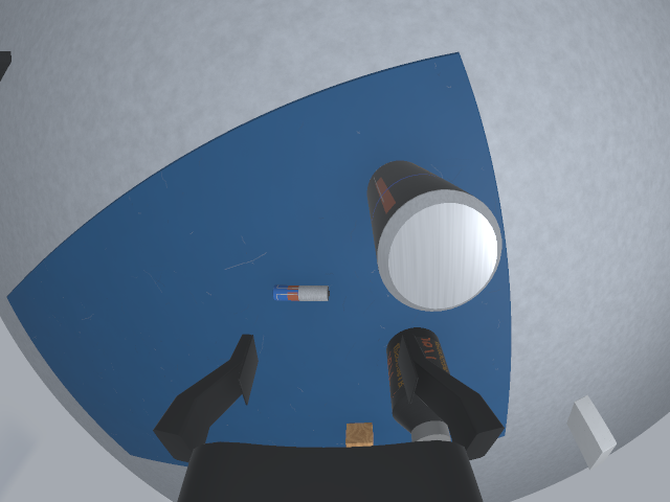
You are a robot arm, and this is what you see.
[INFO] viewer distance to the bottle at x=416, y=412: 19.8 cm
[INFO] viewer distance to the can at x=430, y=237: 10.5 cm
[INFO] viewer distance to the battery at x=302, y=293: 25.8 cm
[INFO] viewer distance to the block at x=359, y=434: 32.9 cm
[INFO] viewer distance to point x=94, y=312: 31.8 cm
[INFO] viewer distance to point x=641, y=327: 126.4 cm
